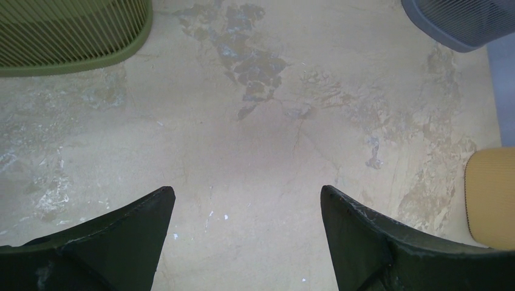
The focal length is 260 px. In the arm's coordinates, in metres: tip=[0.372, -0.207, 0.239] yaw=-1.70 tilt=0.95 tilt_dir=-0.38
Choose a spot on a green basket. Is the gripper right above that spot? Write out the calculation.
Green basket: at (67, 30)
Going straight down, the gripper lands at: (201, 175)
Error right in the picture ≈ -0.137 m
Error up in the picture ≈ 0.138 m
Picture right, in the arm's axes = (cos(yaw), sin(yaw)) = (cos(-1.70), sin(-1.70)) = (-0.129, -0.992)
Picture up, in the arm's axes = (-sin(yaw), cos(yaw)) = (0.992, -0.129)
Move = error right × picture right + error up × picture up = -0.137 × (-0.129, -0.992) + 0.138 × (0.992, -0.129) = (0.155, 0.118) m
Target = tip + move = (0.372, -0.207) + (0.155, 0.118) = (0.527, -0.089) m
Distance to move = √(0.155² + 0.118²) = 0.195 m
Lined up (within 0.02 m)? 0.195 ≥ 0.02, so no
